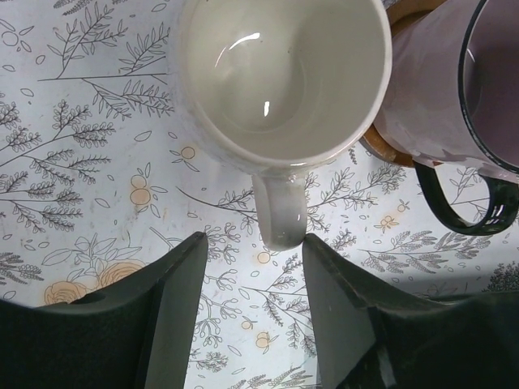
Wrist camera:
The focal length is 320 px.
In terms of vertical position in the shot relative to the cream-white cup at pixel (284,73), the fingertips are further down.
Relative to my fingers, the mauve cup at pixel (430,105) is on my right.
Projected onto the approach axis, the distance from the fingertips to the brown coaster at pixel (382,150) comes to 0.08m.
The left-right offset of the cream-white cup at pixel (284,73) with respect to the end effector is 0.02m right.
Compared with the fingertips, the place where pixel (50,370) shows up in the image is lower.
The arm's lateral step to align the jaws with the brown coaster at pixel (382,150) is 0.08m right.
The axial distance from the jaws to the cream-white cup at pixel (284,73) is 0.10m.
